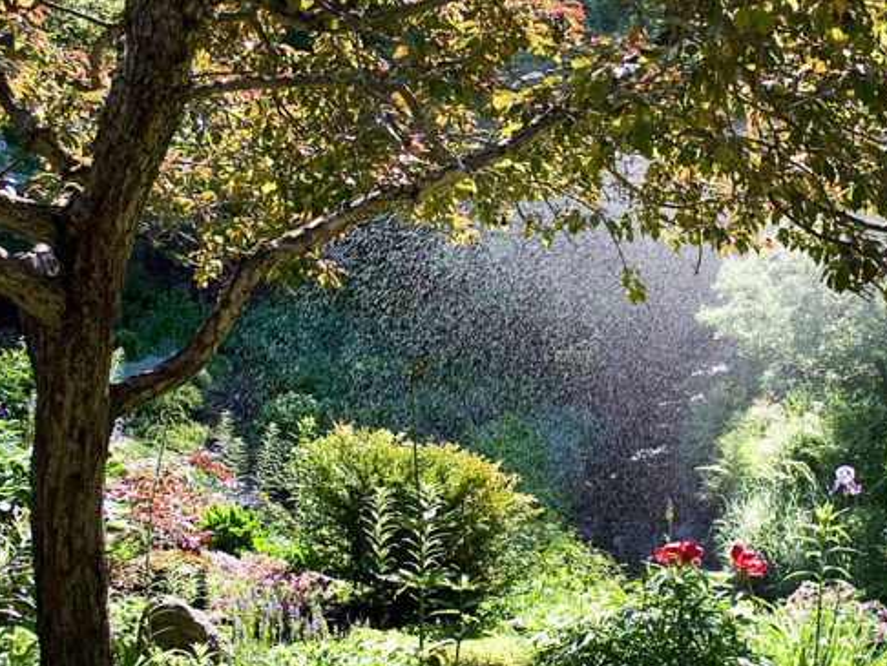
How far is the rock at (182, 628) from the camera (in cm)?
525.0
